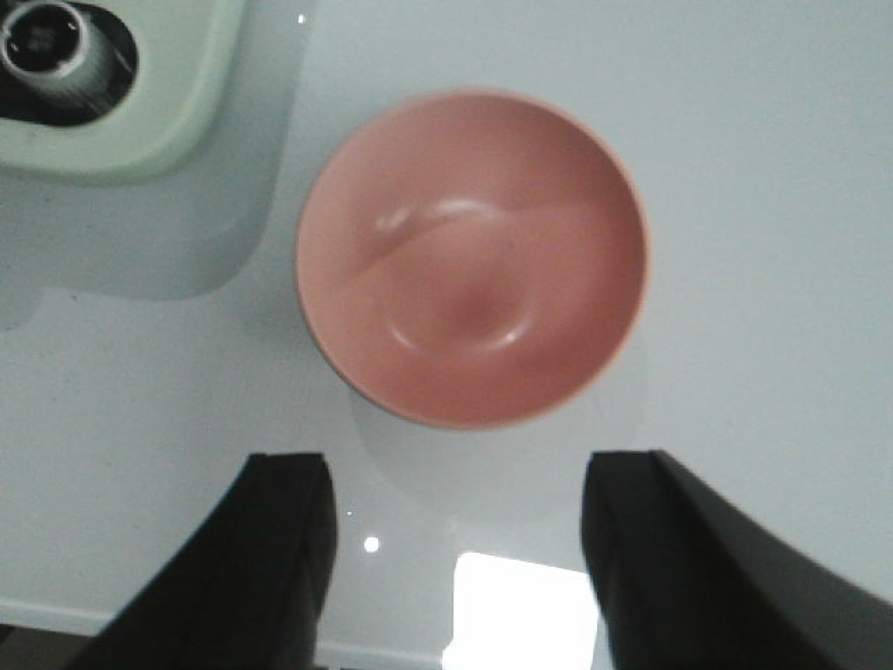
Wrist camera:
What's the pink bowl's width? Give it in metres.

0.134

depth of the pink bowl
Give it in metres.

0.306

